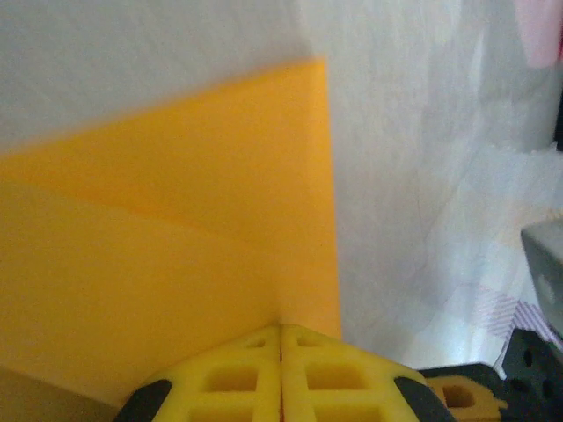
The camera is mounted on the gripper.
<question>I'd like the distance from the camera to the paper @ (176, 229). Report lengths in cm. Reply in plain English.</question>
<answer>From the viewpoint of this photo, the paper @ (176, 229) is 6.0 centimeters away.</answer>
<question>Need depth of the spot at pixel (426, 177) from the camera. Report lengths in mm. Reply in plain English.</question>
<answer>The estimated depth of the spot at pixel (426, 177) from the camera is 139 millimeters.</answer>
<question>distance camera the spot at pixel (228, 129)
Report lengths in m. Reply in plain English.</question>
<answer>Along the camera's viewing axis, the spot at pixel (228, 129) is 0.062 meters out.</answer>
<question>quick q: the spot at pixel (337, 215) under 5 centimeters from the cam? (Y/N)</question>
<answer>N.</answer>
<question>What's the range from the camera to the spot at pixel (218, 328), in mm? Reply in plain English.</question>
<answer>The range from the camera to the spot at pixel (218, 328) is 74 millimeters.</answer>
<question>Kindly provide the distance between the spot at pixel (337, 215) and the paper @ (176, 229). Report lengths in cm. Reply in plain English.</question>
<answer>In the real scene, the spot at pixel (337, 215) and the paper @ (176, 229) are separated by 5.2 centimeters, point to point.</answer>
